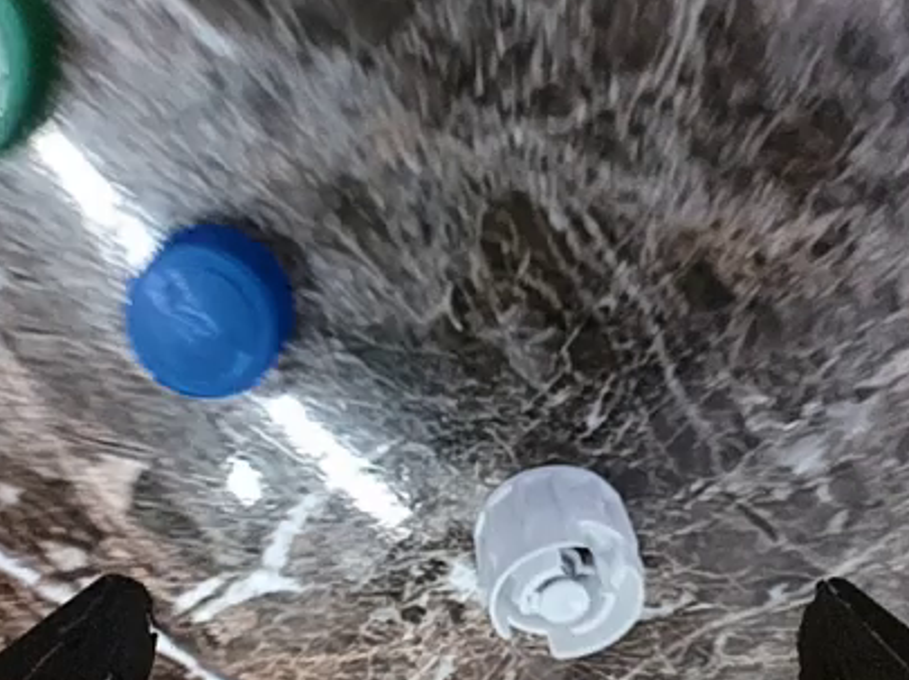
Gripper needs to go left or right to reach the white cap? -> right
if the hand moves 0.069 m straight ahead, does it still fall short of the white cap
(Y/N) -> N.
